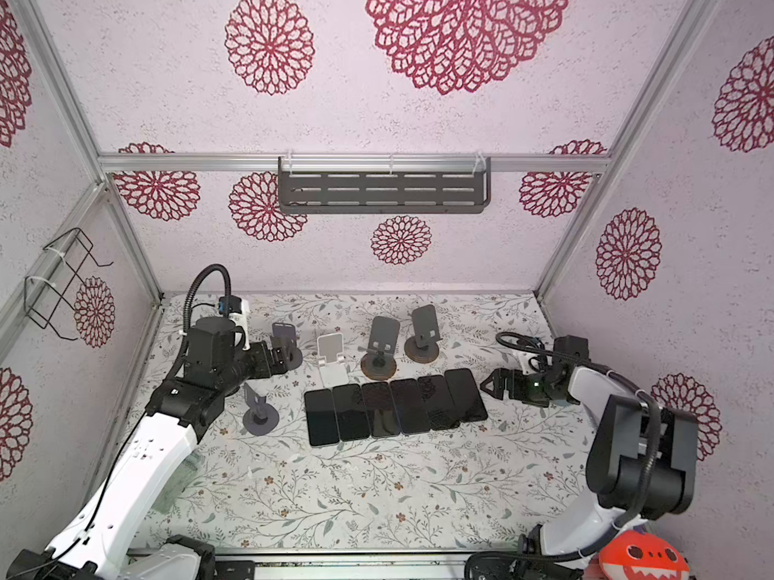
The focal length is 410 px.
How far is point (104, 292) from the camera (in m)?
1.014
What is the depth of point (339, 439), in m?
0.937
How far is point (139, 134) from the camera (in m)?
0.910
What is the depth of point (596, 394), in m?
0.609
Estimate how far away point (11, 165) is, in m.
0.713
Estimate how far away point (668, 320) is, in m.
0.830
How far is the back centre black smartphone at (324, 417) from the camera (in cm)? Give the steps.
Edges: (324, 387), (324, 447)
Real size: about 14.9 cm
Apparent size = 447 - 387 = 60 px
Depth = focal length * real size / apparent size = 410 * 14.9 / 60 = 101.8 cm
